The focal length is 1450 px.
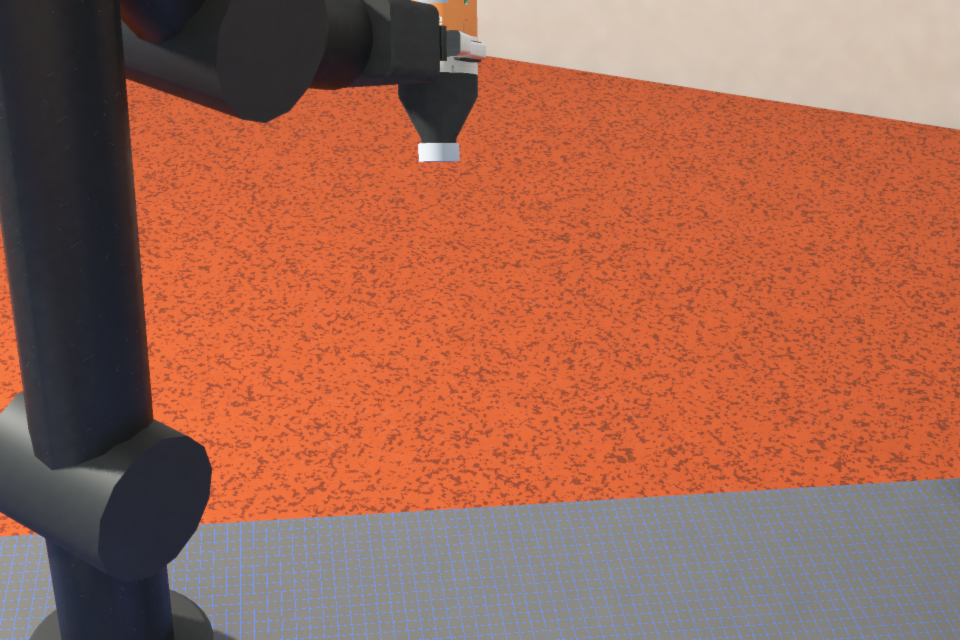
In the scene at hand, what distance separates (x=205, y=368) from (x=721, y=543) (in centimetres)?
146.7

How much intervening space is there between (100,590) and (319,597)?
0.209m

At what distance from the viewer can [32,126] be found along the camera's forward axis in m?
0.743

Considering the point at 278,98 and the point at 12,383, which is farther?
the point at 12,383

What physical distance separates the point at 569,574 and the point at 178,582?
0.294 m

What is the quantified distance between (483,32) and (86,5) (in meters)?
2.985

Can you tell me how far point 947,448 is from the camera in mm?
2339

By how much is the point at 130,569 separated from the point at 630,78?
2.868 m

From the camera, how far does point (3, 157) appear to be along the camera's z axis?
2.497ft

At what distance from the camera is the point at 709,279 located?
2768mm

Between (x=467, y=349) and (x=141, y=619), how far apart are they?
63.70 inches

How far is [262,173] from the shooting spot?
3.075 meters

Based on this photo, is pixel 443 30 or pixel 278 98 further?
pixel 443 30

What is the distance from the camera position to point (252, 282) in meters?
2.696

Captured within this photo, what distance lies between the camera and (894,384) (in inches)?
97.99

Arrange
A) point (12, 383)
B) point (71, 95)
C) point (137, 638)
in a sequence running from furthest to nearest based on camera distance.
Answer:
point (12, 383) → point (137, 638) → point (71, 95)

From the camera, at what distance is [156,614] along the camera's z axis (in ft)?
3.096

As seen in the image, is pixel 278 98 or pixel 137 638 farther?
pixel 137 638

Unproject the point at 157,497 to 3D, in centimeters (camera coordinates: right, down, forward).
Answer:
(-19.5, 10.7, 87.7)

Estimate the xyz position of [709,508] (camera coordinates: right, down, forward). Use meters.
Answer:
(0.187, 0.153, 1.180)

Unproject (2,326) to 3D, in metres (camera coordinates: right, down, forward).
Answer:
(-0.835, 0.011, 2.540)

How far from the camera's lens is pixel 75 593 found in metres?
0.912

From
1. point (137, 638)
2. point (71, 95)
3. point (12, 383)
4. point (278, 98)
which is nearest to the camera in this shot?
point (71, 95)
